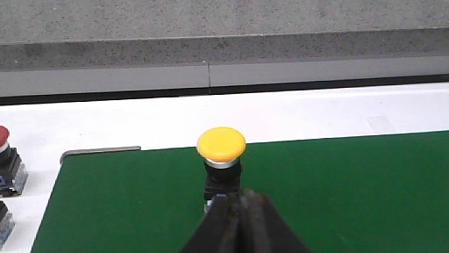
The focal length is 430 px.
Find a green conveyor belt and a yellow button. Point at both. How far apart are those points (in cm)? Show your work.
Green conveyor belt: at (426, 194), depth ≈ 38.5 cm
Yellow button: at (222, 143), depth ≈ 34.8 cm
Gap across the image ≈ 18.6 cm
Depth gap = 38.5 - 34.8 = 3.7 cm
Distance = sqrt(gap across the image^2 + depth gap^2) = sqrt(18.6^2 + 3.7^2) = 19.0 cm
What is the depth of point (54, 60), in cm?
58.4
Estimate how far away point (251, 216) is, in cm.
10.2
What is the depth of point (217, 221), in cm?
9.9
